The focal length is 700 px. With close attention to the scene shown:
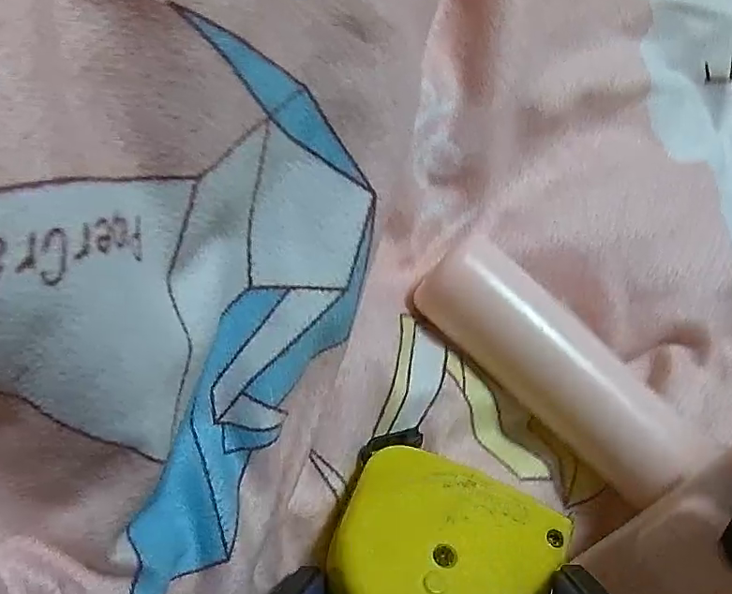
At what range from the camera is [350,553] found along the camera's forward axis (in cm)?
13.6

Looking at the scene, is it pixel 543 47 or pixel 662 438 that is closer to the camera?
pixel 662 438

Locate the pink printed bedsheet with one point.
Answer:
(68, 26)

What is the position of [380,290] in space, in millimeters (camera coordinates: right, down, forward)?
(4, -2, 186)

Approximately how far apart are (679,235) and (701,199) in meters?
0.02

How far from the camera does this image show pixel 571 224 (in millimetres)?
215

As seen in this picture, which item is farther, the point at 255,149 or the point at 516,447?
the point at 516,447

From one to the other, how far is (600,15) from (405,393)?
160mm

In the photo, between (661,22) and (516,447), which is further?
(661,22)

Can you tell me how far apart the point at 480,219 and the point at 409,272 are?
0.03 meters

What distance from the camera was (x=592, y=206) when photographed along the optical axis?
8.50 inches

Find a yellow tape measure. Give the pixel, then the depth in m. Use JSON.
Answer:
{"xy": [448, 556], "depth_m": 0.138}

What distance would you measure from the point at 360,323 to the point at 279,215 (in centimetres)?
5.5

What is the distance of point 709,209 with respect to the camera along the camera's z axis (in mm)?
237

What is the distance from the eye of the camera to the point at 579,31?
0.753 feet

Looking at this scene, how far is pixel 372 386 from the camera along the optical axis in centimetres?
17.9

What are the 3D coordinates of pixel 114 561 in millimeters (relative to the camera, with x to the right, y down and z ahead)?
(-49, 48, 121)

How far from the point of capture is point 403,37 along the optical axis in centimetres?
16.1

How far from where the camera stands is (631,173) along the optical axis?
0.725 ft
